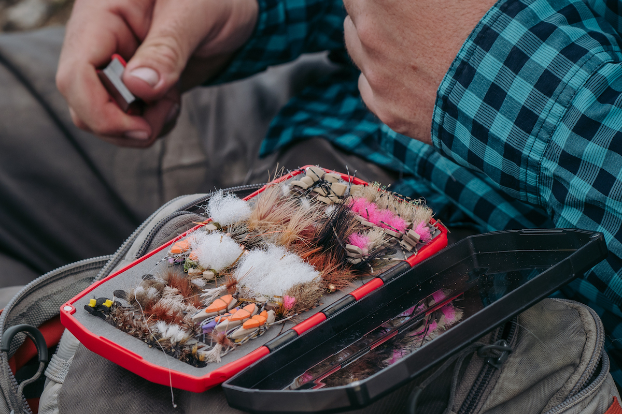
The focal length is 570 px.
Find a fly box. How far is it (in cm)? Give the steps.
Location: (253, 277)
Endpoints: (85, 345), (424, 206)
Size in pixels = √((424 - 85)² + (345 - 206)²) = 366 px
Real size ≈ 17.0 cm
Depth = focal length · real size / size in pixels = 570 · 17.0 / 366 = 26.5 cm
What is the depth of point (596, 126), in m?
0.25
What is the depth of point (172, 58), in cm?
38.8
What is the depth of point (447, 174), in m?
0.36
